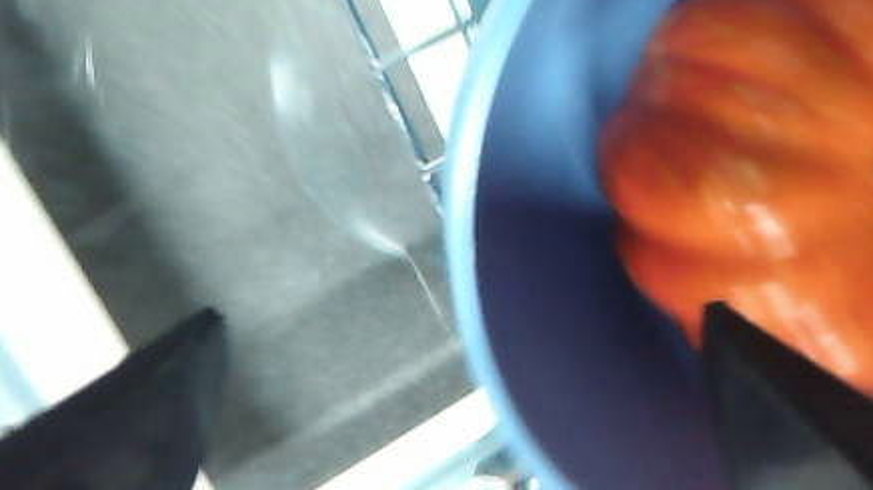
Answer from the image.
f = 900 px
Operator: Say whether the orange pumpkin @ [827, 163] is less than 20 cm from the pincer tips. Format: JSON
Robot: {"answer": true}
